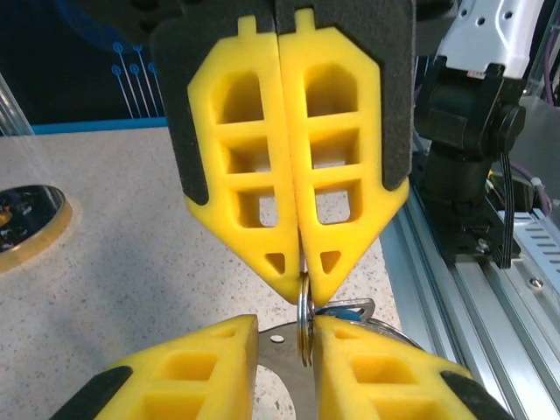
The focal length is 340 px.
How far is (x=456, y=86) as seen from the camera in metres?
0.29

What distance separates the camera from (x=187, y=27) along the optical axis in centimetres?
6.6

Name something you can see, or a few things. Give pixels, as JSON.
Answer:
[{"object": "keys", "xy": [278, 353]}]

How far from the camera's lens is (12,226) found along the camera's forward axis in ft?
1.29

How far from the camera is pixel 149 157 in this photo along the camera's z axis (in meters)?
0.54

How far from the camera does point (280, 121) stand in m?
0.07

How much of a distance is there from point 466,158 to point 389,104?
1.017ft

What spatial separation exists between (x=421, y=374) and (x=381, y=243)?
0.994 feet

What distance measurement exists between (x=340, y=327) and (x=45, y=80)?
0.81 meters

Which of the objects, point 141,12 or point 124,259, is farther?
point 124,259

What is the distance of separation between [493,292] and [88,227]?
0.44 m

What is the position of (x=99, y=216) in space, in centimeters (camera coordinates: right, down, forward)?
(-22.8, 0.9, 42.7)

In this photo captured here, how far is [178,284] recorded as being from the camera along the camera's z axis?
0.33 metres

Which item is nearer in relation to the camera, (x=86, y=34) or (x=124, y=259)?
(x=124, y=259)

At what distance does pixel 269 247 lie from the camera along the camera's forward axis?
7.9cm

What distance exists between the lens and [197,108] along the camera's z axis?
70 mm

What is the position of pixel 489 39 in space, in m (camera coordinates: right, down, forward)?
(0.169, -0.137, 0.272)
